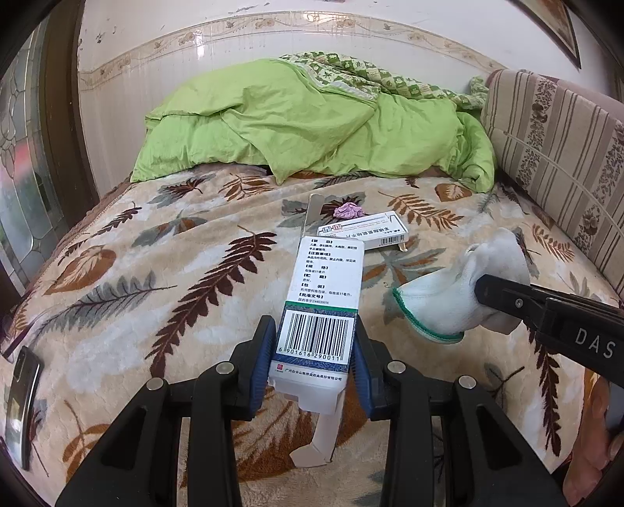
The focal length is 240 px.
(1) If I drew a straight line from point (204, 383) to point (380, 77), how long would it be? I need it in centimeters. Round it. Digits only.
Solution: 87
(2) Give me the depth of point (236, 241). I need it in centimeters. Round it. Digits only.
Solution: 31
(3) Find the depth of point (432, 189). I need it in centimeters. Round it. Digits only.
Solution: 50
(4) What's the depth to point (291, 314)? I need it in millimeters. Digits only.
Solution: 107
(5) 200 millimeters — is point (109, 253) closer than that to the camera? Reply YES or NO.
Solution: NO.
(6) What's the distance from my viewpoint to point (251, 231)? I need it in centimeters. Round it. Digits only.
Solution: 33
